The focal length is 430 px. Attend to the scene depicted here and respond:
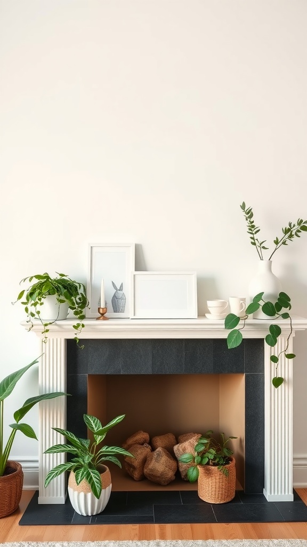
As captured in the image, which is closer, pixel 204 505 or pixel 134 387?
pixel 204 505

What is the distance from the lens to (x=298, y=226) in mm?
2410

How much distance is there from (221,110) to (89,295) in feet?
4.24

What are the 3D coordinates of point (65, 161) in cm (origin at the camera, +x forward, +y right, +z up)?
(246, -50, 64)

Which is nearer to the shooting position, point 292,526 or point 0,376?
point 292,526

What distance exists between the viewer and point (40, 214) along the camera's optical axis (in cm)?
246

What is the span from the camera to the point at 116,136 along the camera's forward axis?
2467mm

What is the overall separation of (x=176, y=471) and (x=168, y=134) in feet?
6.41

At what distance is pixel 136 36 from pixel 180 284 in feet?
4.68

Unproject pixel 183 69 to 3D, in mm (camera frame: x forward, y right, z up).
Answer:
(2471, 169, 1164)

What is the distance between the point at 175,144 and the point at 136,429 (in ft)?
5.69

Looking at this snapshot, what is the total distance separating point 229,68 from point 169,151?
586 millimetres

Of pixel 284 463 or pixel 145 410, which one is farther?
pixel 145 410

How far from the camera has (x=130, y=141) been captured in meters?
2.47

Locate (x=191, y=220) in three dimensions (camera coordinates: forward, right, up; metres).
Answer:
(2.47, 0.21, 0.30)

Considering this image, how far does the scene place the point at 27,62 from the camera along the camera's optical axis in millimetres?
2457

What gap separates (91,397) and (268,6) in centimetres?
242

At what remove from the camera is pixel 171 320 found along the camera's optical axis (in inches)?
87.2

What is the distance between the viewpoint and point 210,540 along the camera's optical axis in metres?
1.91

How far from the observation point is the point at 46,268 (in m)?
2.46

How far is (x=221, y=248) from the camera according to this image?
8.12 feet
